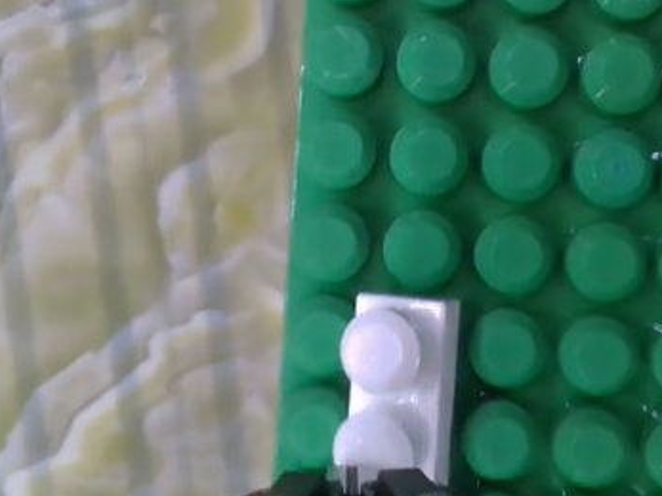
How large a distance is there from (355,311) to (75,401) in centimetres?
14.8

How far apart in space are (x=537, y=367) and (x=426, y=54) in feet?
0.371

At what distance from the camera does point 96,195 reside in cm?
35.9

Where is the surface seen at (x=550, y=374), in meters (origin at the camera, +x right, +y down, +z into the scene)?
(0.077, 0.044, 0.299)

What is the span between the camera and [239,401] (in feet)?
1.184

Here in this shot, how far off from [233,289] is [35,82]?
116 millimetres

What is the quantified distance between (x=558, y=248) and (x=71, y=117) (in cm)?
20.2

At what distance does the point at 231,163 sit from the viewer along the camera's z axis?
1.170ft

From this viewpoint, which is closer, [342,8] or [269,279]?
[342,8]

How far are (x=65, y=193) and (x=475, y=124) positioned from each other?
0.172 m

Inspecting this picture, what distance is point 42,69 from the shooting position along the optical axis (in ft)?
1.172

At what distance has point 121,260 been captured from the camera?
36.0cm

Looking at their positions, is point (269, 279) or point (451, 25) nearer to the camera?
point (451, 25)

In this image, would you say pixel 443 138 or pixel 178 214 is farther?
pixel 178 214

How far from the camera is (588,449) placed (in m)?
0.293

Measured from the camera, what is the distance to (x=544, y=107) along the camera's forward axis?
11.51 inches

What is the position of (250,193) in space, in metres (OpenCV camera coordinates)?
(-0.033, -0.022, 0.357)

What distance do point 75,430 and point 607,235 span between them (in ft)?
0.746

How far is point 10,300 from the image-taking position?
1.188 ft

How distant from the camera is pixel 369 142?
29.1 cm

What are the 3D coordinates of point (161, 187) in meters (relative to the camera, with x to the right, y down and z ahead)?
(-0.070, -0.025, 0.358)
